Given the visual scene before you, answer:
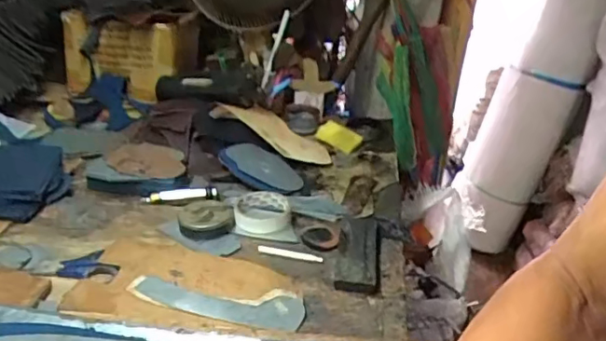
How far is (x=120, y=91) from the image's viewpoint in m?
1.140

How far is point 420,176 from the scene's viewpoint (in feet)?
3.846

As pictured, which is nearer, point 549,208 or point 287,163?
point 287,163

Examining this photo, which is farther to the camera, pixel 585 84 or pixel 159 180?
pixel 585 84

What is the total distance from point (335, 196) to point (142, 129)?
39.9 cm

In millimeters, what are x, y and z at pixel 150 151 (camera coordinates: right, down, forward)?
(-269, -34, 973)

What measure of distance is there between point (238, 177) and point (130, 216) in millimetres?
202

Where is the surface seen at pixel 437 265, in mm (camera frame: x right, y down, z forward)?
(272, 191, 1111)

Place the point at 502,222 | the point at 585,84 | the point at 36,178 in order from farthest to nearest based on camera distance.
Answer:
the point at 502,222
the point at 585,84
the point at 36,178

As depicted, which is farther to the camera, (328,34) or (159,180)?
(328,34)

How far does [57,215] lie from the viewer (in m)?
0.827

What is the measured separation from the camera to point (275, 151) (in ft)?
3.352

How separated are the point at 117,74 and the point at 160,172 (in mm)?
395

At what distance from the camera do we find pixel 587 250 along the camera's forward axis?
1.020 ft

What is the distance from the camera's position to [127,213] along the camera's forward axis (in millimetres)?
850

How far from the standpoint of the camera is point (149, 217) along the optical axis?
2.732 feet

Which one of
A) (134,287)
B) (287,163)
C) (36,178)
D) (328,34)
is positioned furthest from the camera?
(328,34)

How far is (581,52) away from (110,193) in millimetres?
1694

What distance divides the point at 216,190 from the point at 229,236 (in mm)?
142

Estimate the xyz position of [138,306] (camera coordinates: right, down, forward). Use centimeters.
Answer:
(-18.8, 15.5, 63.0)

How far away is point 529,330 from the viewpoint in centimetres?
32.1

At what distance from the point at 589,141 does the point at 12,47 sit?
1641 millimetres

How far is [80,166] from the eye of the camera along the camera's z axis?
3.292ft
